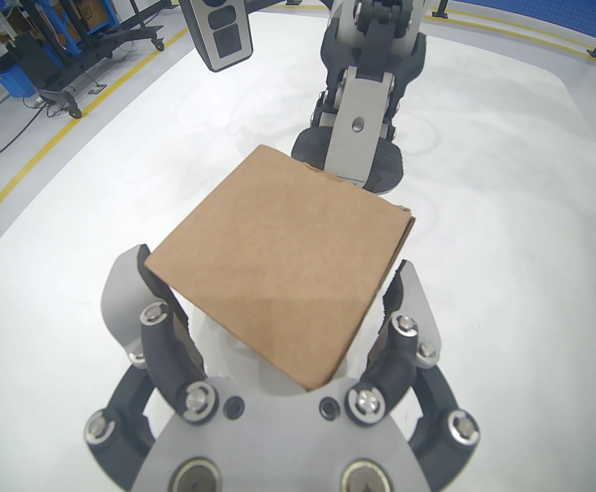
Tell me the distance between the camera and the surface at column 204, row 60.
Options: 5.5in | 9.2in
5.5in

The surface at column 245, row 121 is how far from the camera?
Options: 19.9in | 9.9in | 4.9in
9.9in

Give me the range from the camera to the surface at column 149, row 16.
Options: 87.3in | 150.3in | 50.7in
87.3in

